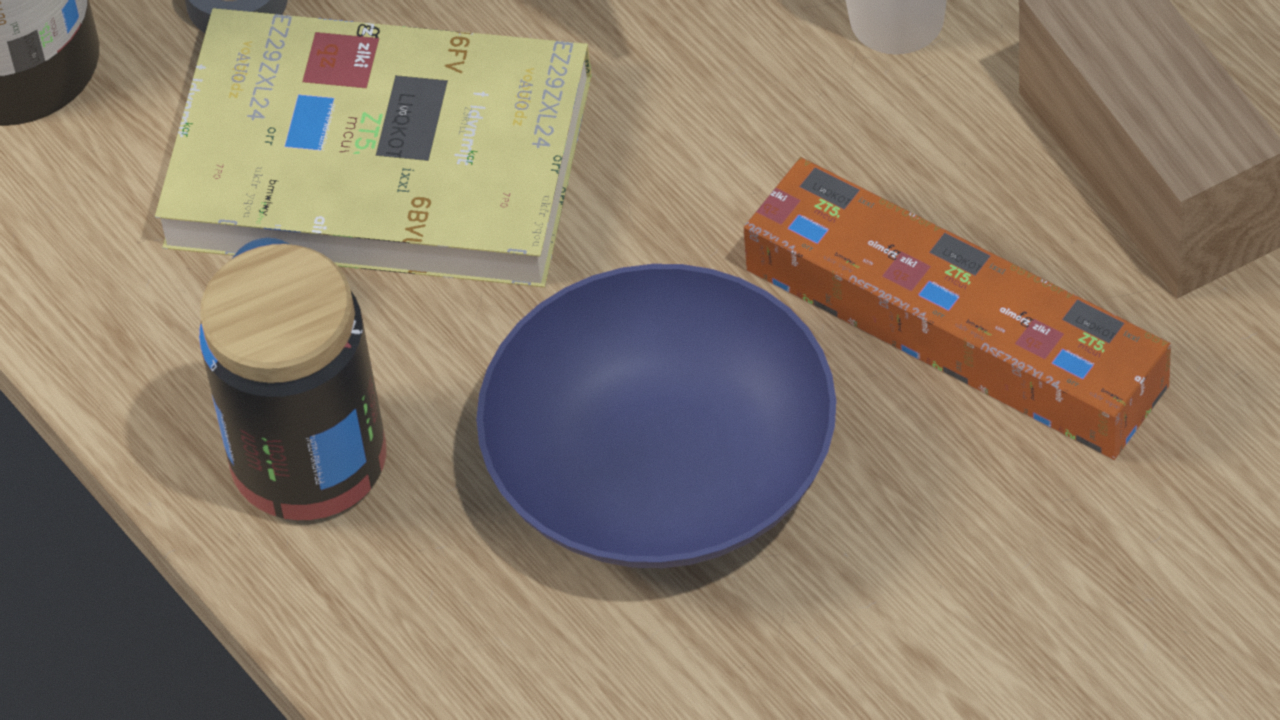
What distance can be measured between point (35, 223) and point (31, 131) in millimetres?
57

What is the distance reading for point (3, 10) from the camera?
7.764 ft

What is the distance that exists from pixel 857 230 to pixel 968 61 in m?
0.14

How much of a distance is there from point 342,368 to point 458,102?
0.23 metres

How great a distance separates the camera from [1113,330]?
89.80 inches

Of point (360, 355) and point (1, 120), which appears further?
point (1, 120)

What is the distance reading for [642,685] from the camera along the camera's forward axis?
2.23m

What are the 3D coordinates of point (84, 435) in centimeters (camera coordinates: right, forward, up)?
(-26.2, 232.9, -3.6)

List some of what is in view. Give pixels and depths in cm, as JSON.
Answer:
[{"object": "box", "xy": [958, 307], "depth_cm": 229.4}, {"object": "jar", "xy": [292, 382], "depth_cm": 220.2}]

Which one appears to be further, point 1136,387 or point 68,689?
point 68,689

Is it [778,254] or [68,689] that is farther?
[68,689]

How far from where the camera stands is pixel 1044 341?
2.28 meters

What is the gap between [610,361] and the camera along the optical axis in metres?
2.32

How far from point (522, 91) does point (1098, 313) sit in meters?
0.31

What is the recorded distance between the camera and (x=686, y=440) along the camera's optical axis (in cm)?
230.1

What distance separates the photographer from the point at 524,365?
230.3cm

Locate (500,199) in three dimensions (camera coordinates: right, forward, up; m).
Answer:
(-0.067, 2.360, 0.077)

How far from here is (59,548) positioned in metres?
3.08
